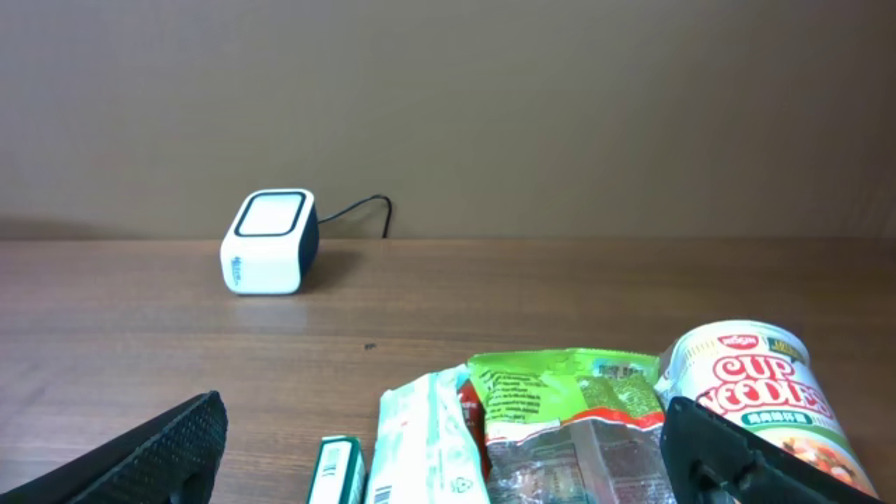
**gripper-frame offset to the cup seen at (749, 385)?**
right 17 cm, down 10 cm, forward 12 cm

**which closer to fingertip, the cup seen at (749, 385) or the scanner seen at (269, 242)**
the cup

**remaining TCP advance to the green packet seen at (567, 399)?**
16 cm

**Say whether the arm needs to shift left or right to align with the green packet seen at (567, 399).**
right

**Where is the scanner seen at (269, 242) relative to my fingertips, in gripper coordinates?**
left 19 cm, down 13 cm, forward 38 cm

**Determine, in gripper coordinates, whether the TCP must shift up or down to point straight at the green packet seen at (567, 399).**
down

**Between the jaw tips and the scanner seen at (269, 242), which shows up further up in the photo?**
the scanner seen at (269, 242)

